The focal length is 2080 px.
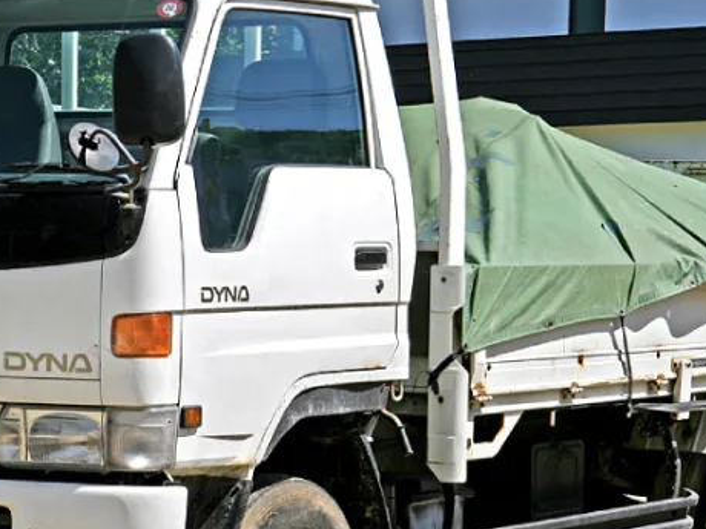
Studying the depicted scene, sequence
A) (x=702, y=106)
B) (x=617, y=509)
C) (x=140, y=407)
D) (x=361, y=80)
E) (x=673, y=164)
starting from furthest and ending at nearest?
(x=702, y=106) > (x=673, y=164) > (x=617, y=509) > (x=361, y=80) > (x=140, y=407)

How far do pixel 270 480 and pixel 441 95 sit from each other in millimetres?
1758

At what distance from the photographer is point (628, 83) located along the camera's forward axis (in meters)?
25.4

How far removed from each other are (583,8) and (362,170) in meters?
20.4

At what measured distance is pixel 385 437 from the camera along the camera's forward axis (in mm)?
8145

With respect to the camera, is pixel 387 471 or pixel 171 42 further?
pixel 387 471

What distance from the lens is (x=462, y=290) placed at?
7897 millimetres

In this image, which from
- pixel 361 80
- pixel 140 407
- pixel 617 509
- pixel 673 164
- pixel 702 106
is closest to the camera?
pixel 140 407

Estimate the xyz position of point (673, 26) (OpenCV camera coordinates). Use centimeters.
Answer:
(401, -298, 2644)

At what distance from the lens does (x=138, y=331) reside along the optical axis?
250 inches

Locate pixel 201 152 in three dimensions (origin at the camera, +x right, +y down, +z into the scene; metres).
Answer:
(-0.49, -0.36, 6.74)

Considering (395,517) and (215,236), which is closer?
(215,236)

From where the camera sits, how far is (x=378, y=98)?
25.0 feet

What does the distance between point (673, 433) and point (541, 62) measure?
16633 millimetres

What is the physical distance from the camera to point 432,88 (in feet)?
26.8

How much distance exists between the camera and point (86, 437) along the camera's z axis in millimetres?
6371

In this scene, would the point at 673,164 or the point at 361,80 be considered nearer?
the point at 361,80

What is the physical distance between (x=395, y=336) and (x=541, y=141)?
7.32ft

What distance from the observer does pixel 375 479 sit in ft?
25.1

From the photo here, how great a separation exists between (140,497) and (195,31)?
5.12 feet

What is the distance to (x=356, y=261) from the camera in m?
7.34

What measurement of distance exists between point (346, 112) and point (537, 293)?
52.3 inches

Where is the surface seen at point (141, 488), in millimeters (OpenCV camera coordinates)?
(-648, 688, 6366)
